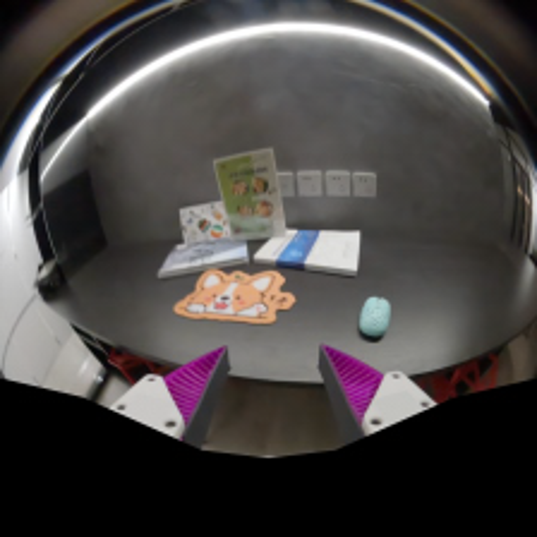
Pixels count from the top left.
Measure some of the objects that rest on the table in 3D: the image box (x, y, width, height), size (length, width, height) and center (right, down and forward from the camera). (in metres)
1. light blue computer mouse: [360, 297, 31, 41]; [0.086, 0.060, 0.036]; [0.206, 0.095, 0.366] m

